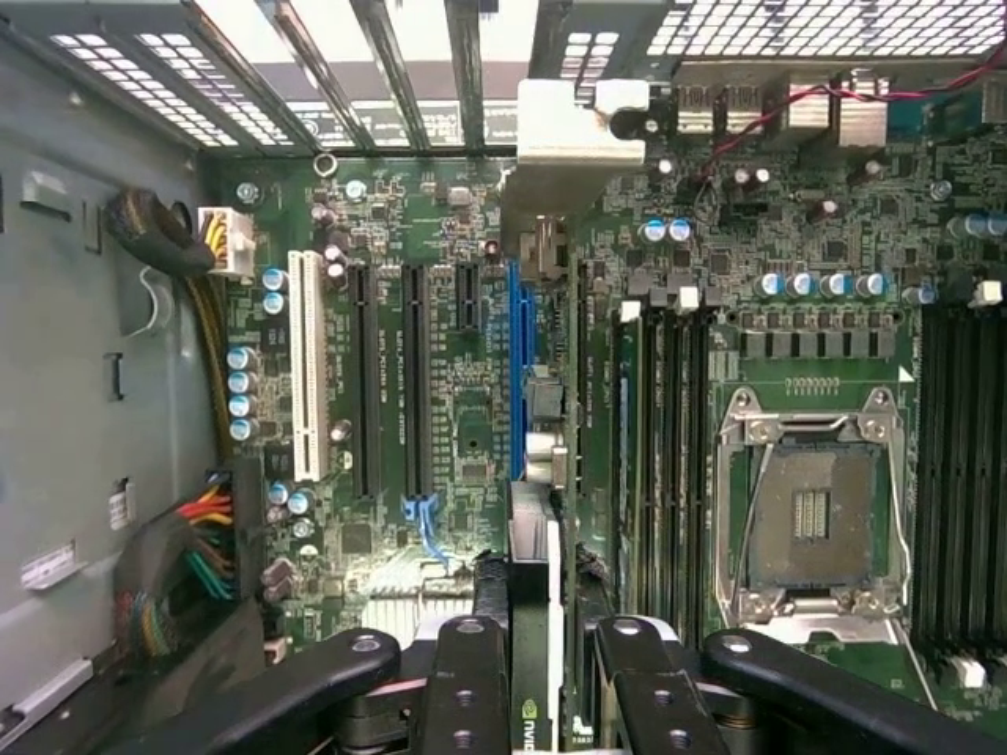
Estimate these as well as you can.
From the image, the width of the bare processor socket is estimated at 2.9 inches.
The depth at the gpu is 5.3 inches.
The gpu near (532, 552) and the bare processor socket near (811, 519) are 6.5 inches apart.
